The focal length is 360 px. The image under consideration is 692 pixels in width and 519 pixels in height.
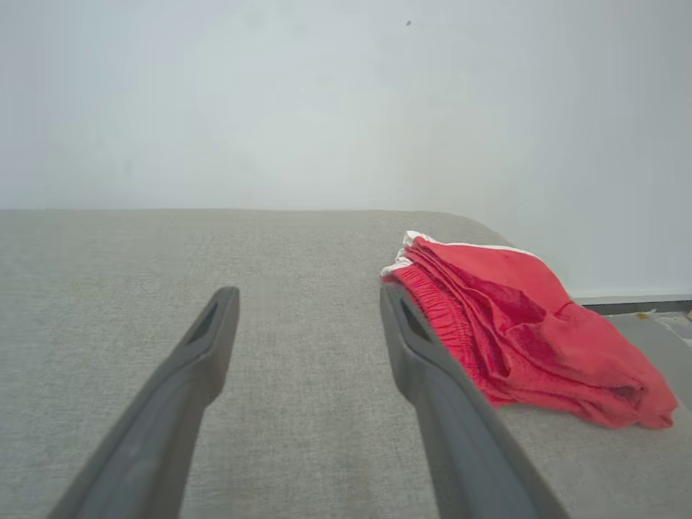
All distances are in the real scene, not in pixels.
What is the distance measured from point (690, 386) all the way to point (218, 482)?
0.950m

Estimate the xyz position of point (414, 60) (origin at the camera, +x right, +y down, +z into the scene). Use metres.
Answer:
(0.094, -0.276, 0.508)

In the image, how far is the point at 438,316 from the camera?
217 millimetres

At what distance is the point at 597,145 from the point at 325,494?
721 millimetres

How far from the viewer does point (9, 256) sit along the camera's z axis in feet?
0.816

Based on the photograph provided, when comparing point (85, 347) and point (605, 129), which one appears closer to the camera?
point (85, 347)

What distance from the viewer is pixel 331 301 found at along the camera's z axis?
26.3cm

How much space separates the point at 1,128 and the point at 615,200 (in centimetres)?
102.0

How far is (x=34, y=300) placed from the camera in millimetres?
214

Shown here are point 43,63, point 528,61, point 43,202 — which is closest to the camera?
point 43,63

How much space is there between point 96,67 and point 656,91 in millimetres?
847

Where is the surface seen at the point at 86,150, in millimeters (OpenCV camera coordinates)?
(-362, -154, 468)

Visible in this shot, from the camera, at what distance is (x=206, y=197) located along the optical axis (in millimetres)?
535

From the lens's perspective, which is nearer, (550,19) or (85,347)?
(85,347)

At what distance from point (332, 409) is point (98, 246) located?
0.241 meters

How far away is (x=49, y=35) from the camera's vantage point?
1.315 feet

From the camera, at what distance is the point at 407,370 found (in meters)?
0.083

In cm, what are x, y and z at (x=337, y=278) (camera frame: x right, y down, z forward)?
(-0.7, 1.5, 28.8)

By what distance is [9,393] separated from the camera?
0.525 feet

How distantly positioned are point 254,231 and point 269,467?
232 mm

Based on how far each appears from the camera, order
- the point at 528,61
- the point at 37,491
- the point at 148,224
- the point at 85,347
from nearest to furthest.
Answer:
the point at 37,491 < the point at 85,347 < the point at 148,224 < the point at 528,61

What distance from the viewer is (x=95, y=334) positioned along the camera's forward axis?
200 millimetres

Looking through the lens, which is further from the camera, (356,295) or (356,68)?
(356,68)
